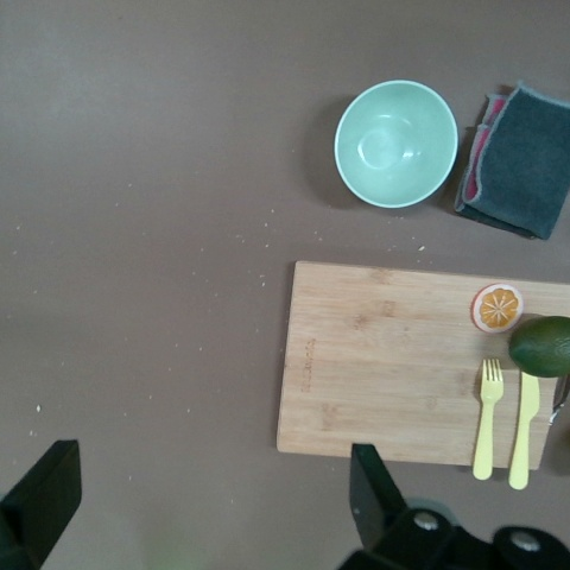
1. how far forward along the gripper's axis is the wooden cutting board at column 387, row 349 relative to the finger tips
36.3 cm
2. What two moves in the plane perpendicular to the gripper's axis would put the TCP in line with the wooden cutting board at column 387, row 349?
Right 17.4 cm, down 5.6 cm
